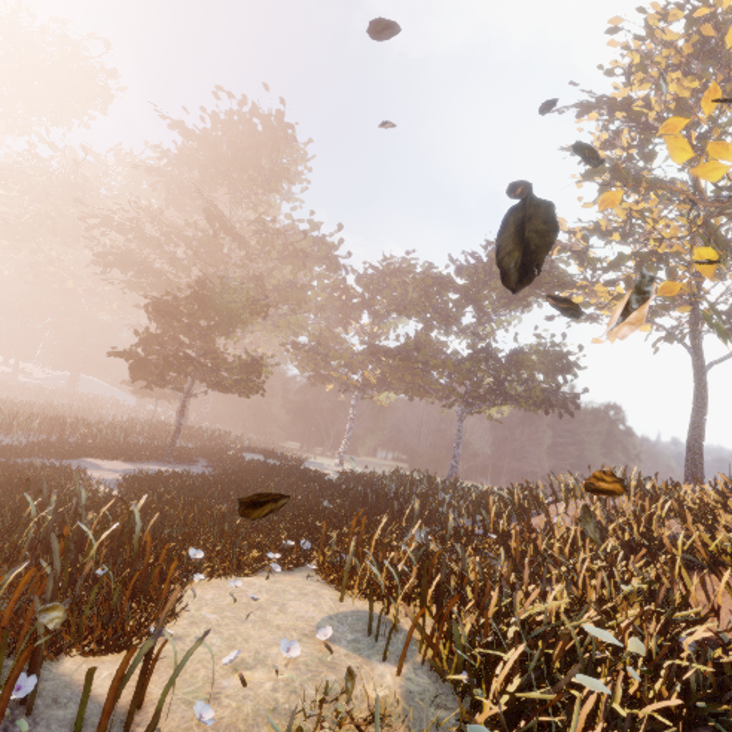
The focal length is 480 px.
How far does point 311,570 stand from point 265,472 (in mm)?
13209

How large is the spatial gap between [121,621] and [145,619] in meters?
0.27

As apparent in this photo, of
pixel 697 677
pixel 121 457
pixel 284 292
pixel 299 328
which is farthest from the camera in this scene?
pixel 299 328

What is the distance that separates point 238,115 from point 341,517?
107ft

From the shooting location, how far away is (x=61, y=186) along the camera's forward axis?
143ft

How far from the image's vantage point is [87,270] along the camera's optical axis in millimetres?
67013

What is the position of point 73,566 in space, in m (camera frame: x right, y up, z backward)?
(-4.27, -2.89, -7.53)

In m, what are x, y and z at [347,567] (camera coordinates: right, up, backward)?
(-0.29, -3.36, -8.39)

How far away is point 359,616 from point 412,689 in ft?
5.98

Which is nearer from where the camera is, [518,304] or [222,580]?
[222,580]

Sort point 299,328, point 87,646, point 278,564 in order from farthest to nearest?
point 299,328
point 278,564
point 87,646

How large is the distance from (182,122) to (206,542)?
35.0 m

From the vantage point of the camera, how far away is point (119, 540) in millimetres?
8899

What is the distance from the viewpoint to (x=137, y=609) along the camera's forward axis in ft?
22.3

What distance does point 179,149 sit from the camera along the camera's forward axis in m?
37.4

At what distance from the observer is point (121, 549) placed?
843cm

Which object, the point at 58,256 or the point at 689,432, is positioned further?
the point at 58,256

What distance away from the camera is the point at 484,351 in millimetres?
31422

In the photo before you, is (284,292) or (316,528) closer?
(316,528)

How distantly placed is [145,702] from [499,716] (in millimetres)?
3699

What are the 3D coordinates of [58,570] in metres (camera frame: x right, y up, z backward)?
(-3.49, -2.30, -5.86)

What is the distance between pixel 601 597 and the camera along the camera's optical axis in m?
8.79

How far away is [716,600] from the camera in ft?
30.2
